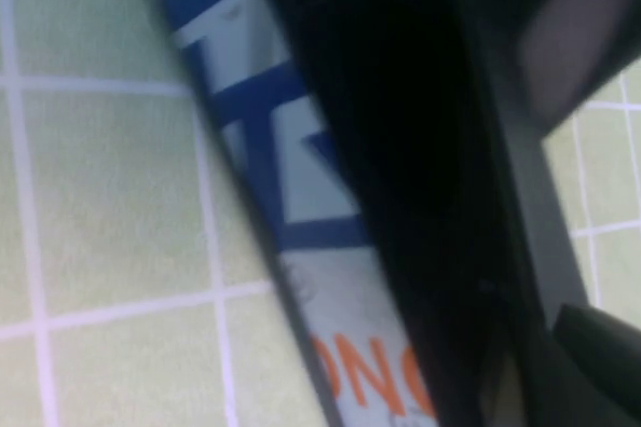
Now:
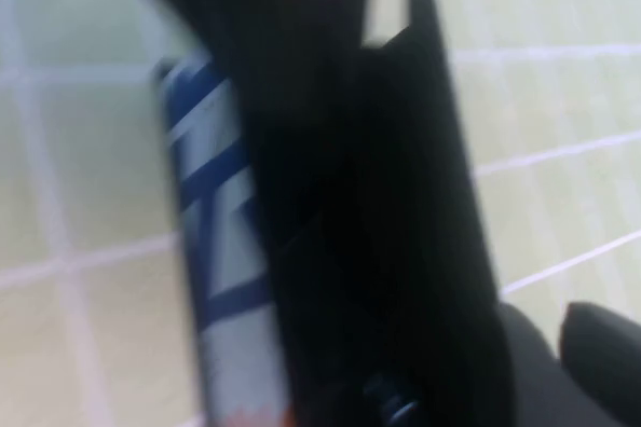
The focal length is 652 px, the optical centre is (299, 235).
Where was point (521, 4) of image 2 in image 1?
out of view
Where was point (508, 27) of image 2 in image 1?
out of view
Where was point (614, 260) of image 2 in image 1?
out of view
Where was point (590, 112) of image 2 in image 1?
out of view
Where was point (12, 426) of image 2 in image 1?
[126, 238]
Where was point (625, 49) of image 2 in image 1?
out of view
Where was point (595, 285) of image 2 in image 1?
out of view
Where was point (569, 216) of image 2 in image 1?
out of view
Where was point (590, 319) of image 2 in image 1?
on the gripper
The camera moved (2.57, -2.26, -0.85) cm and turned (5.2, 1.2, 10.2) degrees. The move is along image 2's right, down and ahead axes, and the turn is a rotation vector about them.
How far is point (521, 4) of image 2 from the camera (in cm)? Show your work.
Same point in image 1: out of view, so can't triangulate
Depth by eye ≈ 36.5 cm
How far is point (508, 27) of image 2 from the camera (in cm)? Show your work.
Same point in image 1: out of view, so can't triangulate
Depth by eye ≈ 35.2 cm
